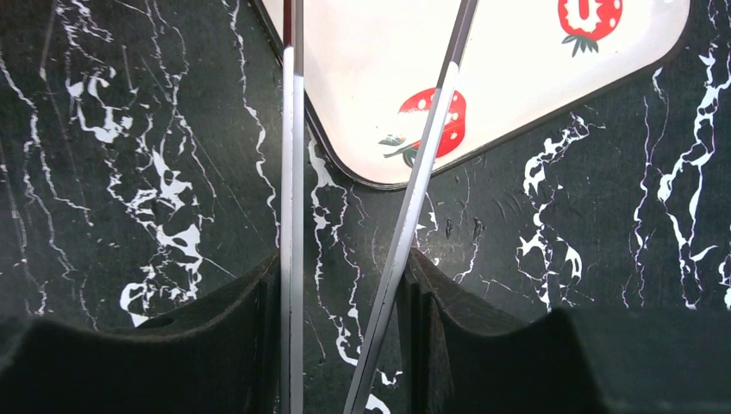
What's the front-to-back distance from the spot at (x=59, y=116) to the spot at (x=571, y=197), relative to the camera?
Approx. 4.3 cm.
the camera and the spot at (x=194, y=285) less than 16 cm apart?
No.
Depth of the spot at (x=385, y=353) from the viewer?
Approx. 27.2 cm.
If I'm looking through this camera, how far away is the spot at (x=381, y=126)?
Approx. 24.6 cm.
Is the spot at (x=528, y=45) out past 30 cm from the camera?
No.
